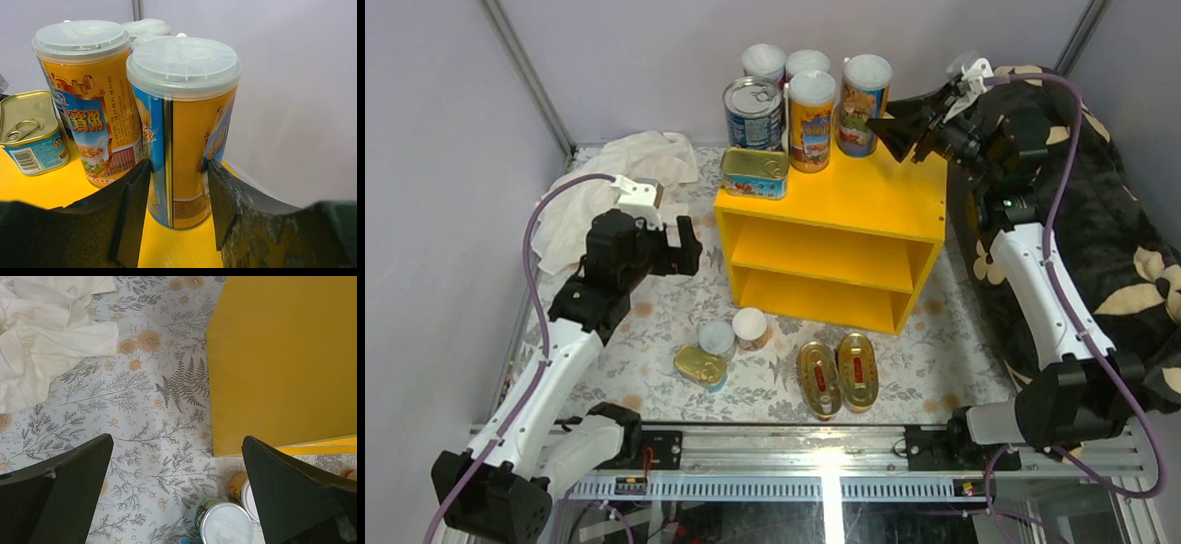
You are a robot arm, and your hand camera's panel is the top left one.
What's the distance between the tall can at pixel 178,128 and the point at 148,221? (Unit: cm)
11.6

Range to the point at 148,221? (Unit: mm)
198

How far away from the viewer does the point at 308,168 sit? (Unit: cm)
49.6

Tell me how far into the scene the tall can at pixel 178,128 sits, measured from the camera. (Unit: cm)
11.9

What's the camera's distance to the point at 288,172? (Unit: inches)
21.4

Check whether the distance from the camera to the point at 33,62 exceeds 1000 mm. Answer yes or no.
no

